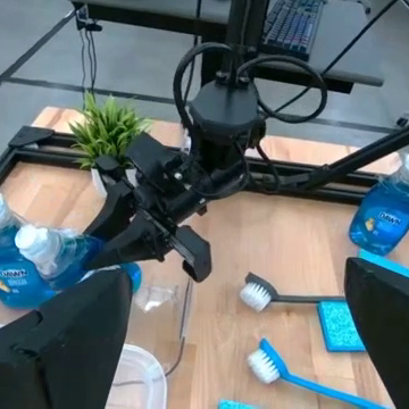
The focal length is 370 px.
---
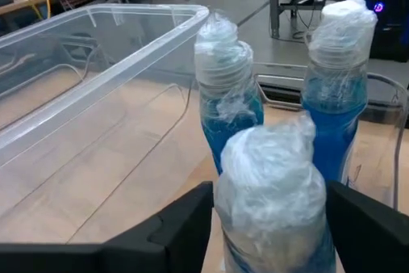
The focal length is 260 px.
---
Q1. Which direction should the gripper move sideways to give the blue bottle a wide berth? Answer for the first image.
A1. right

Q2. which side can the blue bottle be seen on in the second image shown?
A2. right

